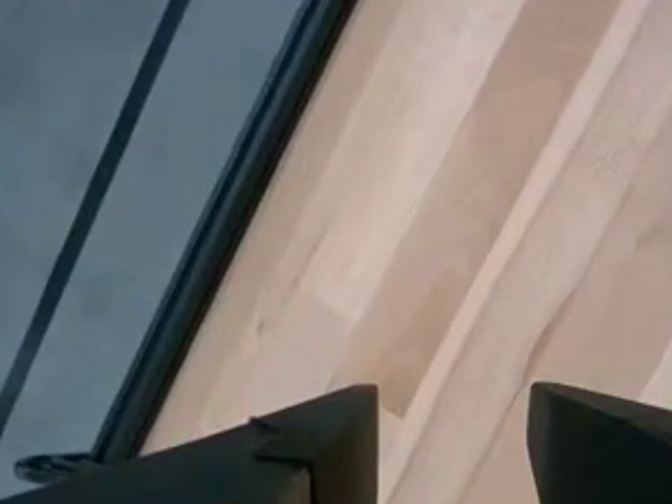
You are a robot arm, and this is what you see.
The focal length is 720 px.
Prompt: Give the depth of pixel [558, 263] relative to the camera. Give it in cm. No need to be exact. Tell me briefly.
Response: Pixel [558, 263] sits about 33 cm away.

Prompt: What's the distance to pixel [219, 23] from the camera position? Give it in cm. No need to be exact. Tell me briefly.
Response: I'd say 181 cm.

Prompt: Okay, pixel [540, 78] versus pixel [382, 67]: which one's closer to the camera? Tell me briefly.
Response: Pixel [540, 78] sits closer.

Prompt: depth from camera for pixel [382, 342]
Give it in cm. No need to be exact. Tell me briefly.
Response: Maybe 37 cm.

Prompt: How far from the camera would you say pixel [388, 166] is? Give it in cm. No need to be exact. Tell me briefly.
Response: 39 cm.

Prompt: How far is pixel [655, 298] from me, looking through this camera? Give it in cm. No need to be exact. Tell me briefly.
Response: Pixel [655, 298] sits about 30 cm away.

